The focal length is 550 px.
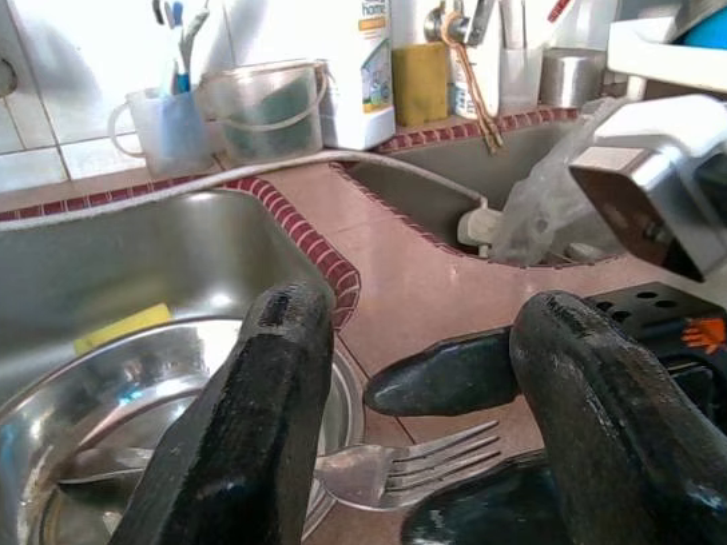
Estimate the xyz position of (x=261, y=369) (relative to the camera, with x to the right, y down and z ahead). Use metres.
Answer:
(-0.013, 0.012, 0.070)

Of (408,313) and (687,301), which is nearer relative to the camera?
(687,301)

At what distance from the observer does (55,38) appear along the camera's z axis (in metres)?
0.51

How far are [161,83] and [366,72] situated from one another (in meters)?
0.20

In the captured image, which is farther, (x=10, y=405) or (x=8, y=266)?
(x=8, y=266)

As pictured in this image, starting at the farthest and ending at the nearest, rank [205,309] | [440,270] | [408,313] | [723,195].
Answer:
1. [205,309]
2. [440,270]
3. [408,313]
4. [723,195]

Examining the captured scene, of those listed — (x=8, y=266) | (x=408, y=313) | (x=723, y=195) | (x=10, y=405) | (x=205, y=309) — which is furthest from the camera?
(x=205, y=309)

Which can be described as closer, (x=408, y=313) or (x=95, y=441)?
(x=95, y=441)

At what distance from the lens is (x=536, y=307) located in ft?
0.33

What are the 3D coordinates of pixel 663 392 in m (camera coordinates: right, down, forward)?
(0.038, 0.015, 0.066)

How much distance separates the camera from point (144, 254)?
53.7 cm

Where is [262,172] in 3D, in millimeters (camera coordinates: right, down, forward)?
(-101, -100, 541)

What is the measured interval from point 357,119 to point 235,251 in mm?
188

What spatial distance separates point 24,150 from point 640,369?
0.61m

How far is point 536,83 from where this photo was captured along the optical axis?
68.8 centimetres

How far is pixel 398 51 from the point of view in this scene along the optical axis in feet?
2.08

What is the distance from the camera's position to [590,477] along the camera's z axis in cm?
7.0

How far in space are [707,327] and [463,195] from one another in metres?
0.54

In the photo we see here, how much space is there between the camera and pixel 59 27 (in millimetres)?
511

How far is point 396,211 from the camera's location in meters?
0.44

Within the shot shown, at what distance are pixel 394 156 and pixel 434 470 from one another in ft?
1.53

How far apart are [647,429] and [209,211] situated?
0.52m

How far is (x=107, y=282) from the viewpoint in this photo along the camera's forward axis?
0.53 metres
